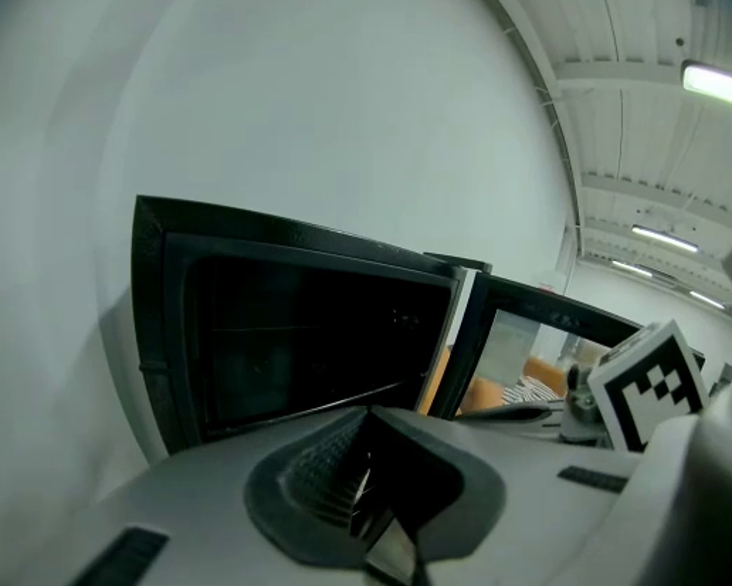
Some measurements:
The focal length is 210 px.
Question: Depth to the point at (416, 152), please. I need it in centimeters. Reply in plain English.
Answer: The point at (416, 152) lies at roughly 62 centimeters from the camera.

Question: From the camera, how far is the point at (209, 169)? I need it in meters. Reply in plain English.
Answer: Along the camera's viewing axis, the point at (209, 169) is 0.34 meters out.

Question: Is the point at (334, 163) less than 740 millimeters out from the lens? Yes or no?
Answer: Yes

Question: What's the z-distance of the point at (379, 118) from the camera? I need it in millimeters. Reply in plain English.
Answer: Measured from the camera, the point at (379, 118) is 514 millimeters away.

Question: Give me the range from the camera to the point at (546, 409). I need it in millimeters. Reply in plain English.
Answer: From the viewpoint of this photo, the point at (546, 409) is 135 millimeters away.

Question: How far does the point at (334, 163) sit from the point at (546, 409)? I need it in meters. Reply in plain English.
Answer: The point at (546, 409) and the point at (334, 163) are 0.60 meters apart.

